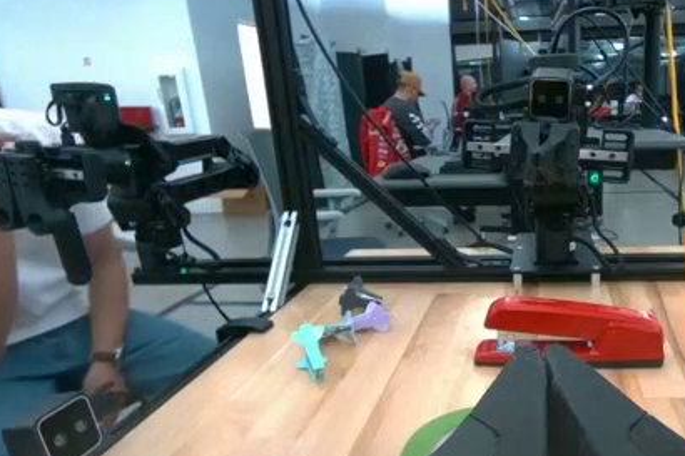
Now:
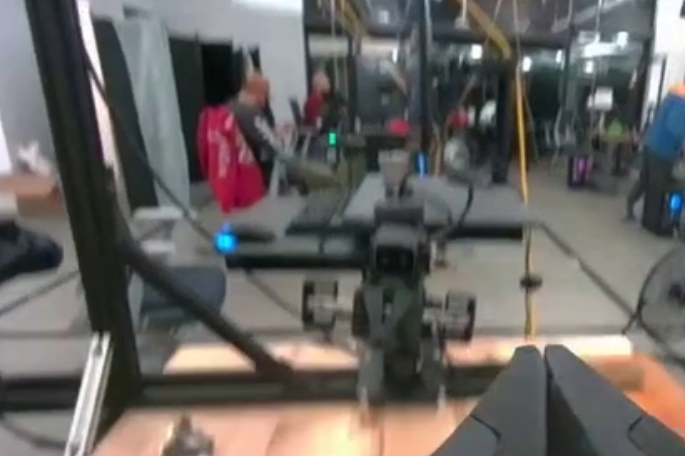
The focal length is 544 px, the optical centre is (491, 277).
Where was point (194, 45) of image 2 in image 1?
[356, 58]
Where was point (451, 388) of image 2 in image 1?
[606, 270]
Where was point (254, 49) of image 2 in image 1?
[407, 60]
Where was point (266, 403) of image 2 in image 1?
[428, 281]
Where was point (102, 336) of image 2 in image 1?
[291, 213]
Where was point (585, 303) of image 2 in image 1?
out of view
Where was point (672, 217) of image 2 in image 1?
out of view
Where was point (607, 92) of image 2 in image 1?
out of view
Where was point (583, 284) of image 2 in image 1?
out of view
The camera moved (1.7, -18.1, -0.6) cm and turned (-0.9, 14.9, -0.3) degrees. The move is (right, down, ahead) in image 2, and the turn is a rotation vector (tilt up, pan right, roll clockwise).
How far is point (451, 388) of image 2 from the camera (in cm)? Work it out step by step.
In image 1: (606, 270)
Lens distortion: small
Without the rotation = (606, 270) rotated by (0.9, -14.9, 0.3) degrees = (463, 262)
Parallax in y = 262 - 388 = -126 px
Pixels from centre = 262 - 277 = -15 px
Depth = (focal length × move down - pixels from centre × move ahead) / parallax = (544 × (-18.1) - (-15) × (-0.6)) / (-126) = (-9846.4 - 9) / (-126) = -9855.4 / (-126) = 78.2 cm
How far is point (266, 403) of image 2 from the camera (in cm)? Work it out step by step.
In image 1: (428, 281)
Lens distortion: small
Without the rotation = (428, 281) rotated by (0.9, -14.9, 0.3) degrees = (277, 272)
Parallax in y = 272 - 403 = -131 px
Pixels from centre = 272 - 277 = -5 px
Depth = (focal length × move down - pixels from centre × move ahead) / parallax = (544 × (-18.1) - (-5) × (-0.6)) / (-131) = (-9846.4 - 3) / (-131) = -9849.4 / (-131) = 75.2 cm
